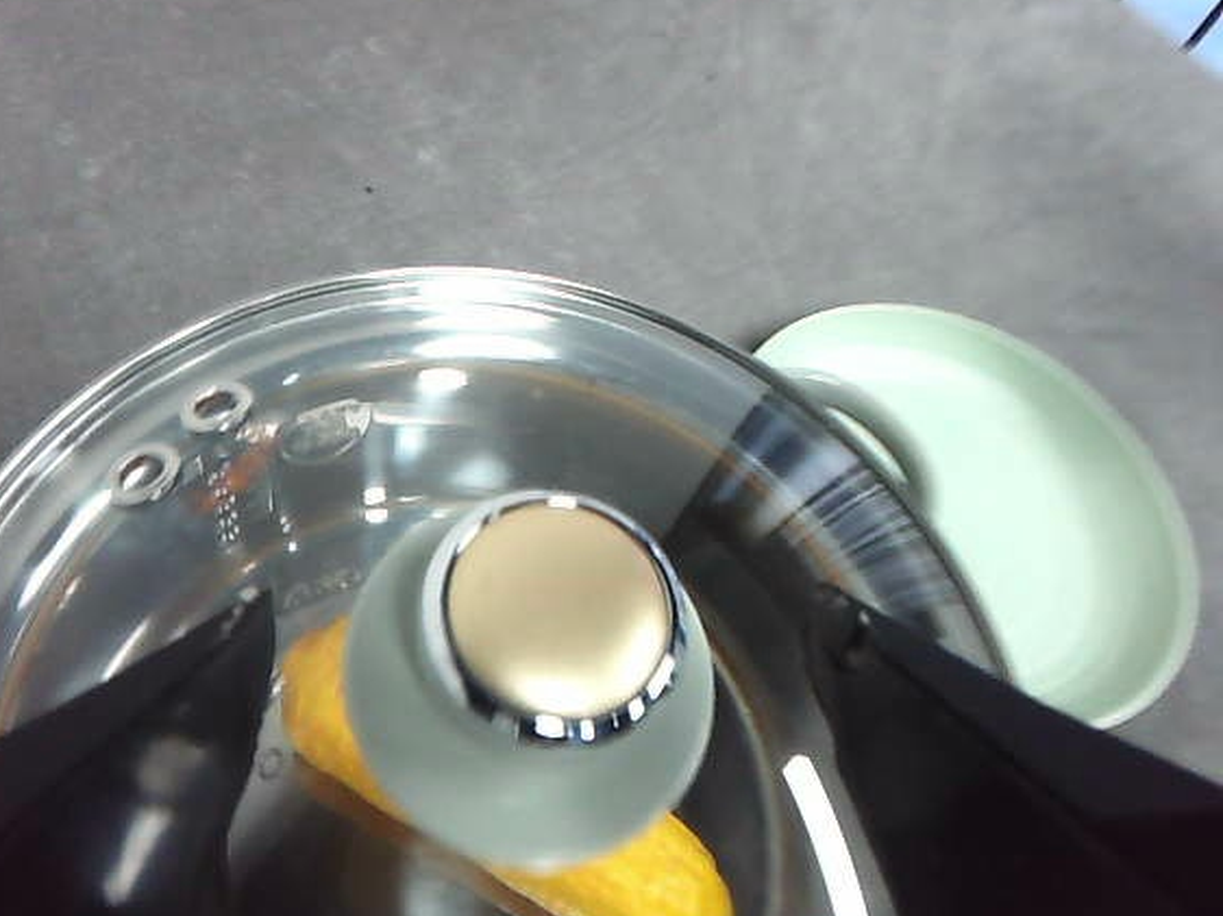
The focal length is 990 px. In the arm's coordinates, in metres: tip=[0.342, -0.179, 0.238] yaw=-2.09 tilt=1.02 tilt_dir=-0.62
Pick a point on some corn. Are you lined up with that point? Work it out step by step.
Corn: pixel (653, 888)
Spot straight below the gripper: (511, 716)
Gap right in the picture ~ 0.049 m
Gap up in the picture ~ -0.002 m
Picture right, in the arm's axes = (cos(yaw), sin(yaw)) = (cos(-2.09), sin(-2.09)) = (-0.496, -0.868)
Picture up, in the arm's axes = (-sin(yaw), cos(yaw)) = (0.868, -0.496)
Move = gap right * picture right + gap up * picture up = 0.049 * (-0.496, -0.868) + (-0.002) * (0.868, -0.496) = (-0.026, -0.042) m
Target = tip + move = (0.342, -0.179) + (-0.026, -0.042) = (0.316, -0.221) m
Length of the move = sqrt((-0.026)**2 + (-0.042)**2) = 0.049 m
Lined up (within 0.02 m)? 0.049 >= 0.02, so no
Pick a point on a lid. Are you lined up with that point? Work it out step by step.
Lid: pixel (277, 451)
Spot straight below the gripper: (511, 716)
Gap right in the picture ~ -0.056 m
Gap up in the picture ~ 0.094 m
Picture right, in the arm's axes = (cos(yaw), sin(yaw)) = (cos(-2.09), sin(-2.09)) = (-0.496, -0.868)
Picture up, in the arm's axes = (-sin(yaw), cos(yaw)) = (0.868, -0.496)
Move = gap right * picture right + gap up * picture up = -0.056 * (-0.496, -0.868) + 0.094 * (0.868, -0.496) = (0.109, 0.002) m
Target = tip + move = (0.342, -0.179) + (0.109, 0.002) = (0.451, -0.177) m
Length of the move = sqrt(0.109**2 + 0.002**2) = 0.109 m
Lined up (within 0.02 m)? 0.109 >= 0.02, so no
